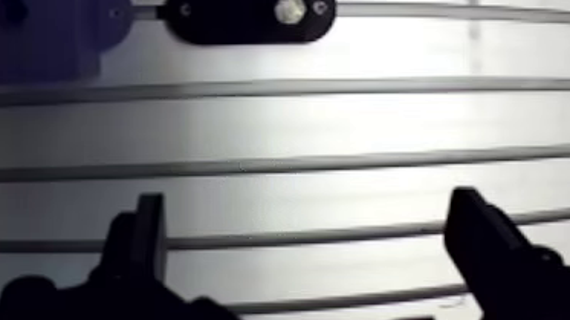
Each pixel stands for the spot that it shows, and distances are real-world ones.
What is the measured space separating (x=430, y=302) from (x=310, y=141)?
15.4 centimetres

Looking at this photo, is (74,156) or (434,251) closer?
(74,156)

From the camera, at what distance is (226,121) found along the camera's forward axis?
0.370 meters

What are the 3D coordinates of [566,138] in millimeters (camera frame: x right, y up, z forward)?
(217, 15, 413)

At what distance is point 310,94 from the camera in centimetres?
37.6

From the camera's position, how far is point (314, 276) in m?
0.399

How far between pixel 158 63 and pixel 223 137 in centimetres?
6.2

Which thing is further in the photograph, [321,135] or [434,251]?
[434,251]

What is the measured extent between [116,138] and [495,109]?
261 mm

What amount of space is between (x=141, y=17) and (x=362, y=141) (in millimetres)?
165

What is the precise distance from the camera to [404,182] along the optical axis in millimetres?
397

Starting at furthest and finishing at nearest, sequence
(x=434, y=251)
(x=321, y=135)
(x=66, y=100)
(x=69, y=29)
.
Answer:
(x=434, y=251), (x=321, y=135), (x=66, y=100), (x=69, y=29)

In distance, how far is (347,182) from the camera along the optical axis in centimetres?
39.1

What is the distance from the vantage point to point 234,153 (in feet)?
1.229

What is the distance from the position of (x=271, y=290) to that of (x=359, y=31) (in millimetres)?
183

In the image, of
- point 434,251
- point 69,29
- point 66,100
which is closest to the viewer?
point 69,29

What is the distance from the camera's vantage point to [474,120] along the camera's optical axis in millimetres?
398

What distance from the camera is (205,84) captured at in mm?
368

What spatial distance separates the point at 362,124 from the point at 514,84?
123mm

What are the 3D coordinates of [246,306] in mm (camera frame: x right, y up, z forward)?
(-25, -102, 400)

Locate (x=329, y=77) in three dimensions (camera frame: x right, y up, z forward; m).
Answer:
(0.029, 0.053, 0.376)

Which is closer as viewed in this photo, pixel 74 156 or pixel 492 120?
pixel 74 156

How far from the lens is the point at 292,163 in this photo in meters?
0.388
